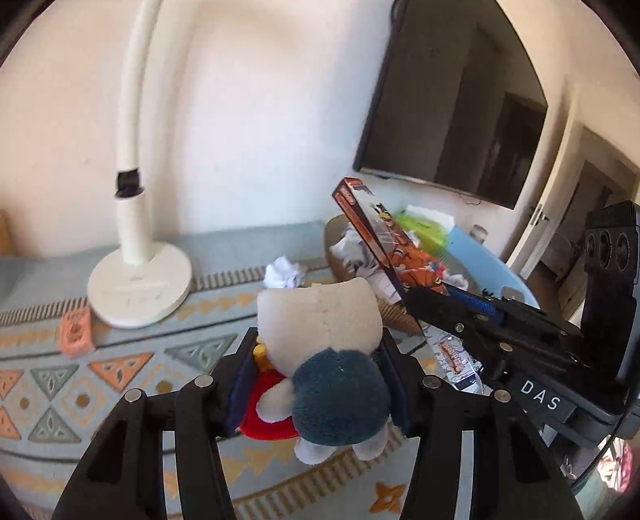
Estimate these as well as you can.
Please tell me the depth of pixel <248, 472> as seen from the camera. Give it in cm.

Relative to the camera, pixel <248, 472> sits at a depth of 14.8 cm.

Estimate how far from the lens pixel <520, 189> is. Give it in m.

Along the camera's viewing axis, pixel <520, 189> is 0.784 m out.

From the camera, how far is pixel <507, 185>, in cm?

The camera is separated from pixel <507, 185> by 67.6 cm.

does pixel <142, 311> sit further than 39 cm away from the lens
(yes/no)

No

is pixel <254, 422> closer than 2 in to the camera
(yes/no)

No

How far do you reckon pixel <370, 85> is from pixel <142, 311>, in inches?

As the crow flies, pixel <370, 85> to pixel <142, 311> is 19.7 in.

